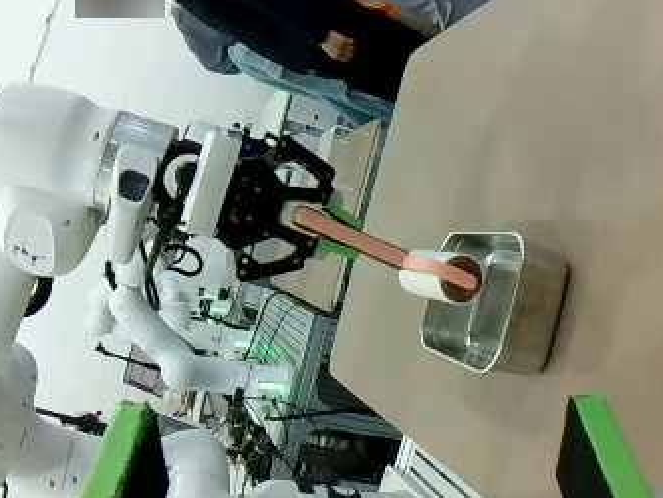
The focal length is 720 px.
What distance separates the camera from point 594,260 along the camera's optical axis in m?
0.579

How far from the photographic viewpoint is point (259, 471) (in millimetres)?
2154

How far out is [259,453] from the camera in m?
2.180

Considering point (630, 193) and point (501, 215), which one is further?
point (501, 215)

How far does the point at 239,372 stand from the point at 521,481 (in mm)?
1614

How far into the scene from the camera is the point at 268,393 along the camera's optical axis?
212.7cm

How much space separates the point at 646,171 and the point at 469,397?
12.09 inches

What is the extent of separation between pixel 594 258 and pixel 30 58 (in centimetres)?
386.6

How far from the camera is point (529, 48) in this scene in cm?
79.3

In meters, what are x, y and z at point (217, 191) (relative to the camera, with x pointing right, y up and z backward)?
(-0.082, 0.041, -0.515)

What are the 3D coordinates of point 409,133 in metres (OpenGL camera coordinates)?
(0.125, 0.185, -1.146)

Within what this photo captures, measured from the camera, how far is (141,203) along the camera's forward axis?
540 mm

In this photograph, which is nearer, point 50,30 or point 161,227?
point 161,227

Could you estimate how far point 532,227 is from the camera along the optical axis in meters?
0.690

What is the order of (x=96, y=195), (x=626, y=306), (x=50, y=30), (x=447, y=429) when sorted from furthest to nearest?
(x=50, y=30) → (x=447, y=429) → (x=96, y=195) → (x=626, y=306)

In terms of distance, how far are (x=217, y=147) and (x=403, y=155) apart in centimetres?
67.3

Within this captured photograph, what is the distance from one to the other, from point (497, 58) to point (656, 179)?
1.319 ft

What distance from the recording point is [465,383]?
29.18 inches

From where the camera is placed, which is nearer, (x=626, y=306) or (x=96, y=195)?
(x=626, y=306)

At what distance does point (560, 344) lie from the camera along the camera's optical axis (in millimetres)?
594

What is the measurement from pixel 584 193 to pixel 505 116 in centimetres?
22.5

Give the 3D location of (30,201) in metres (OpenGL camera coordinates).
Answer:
(-0.258, 0.039, -0.583)

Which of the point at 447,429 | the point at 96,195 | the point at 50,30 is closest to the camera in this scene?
the point at 96,195
